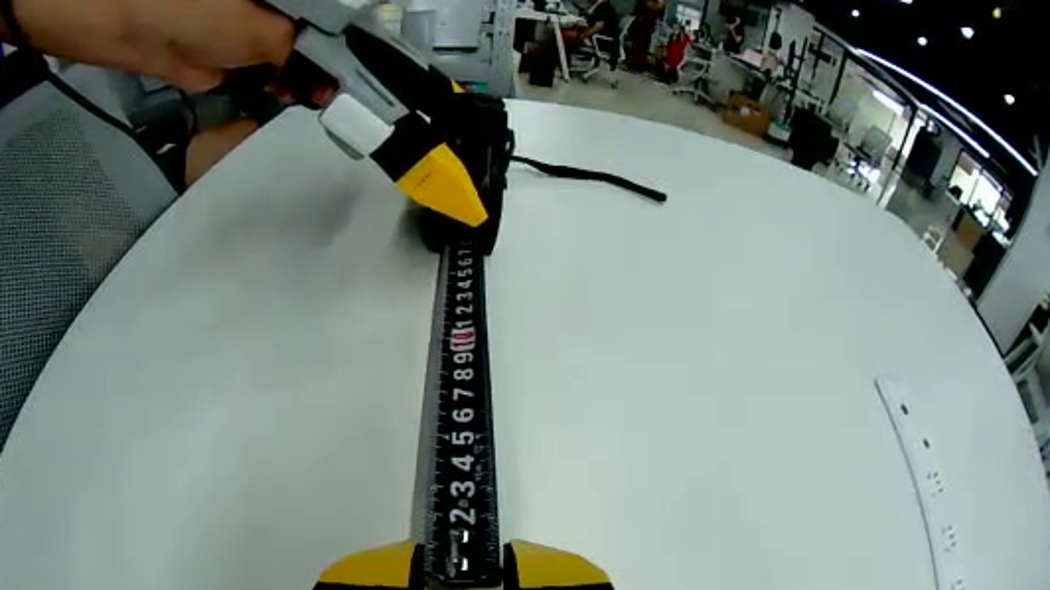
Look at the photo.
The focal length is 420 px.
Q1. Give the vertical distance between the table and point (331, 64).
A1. It's 11.3 centimetres up.

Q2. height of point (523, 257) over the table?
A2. It's 0.0 centimetres up.

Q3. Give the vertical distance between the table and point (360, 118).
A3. Its height is 8.7 centimetres.

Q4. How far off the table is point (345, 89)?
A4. Its height is 10.1 centimetres.

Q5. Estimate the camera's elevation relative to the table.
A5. The camera is at 14.7 centimetres.

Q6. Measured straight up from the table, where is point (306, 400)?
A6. Its height is 0.0 centimetres.

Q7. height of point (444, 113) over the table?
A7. It's 7.4 centimetres up.

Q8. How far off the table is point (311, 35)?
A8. Its height is 13.0 centimetres.

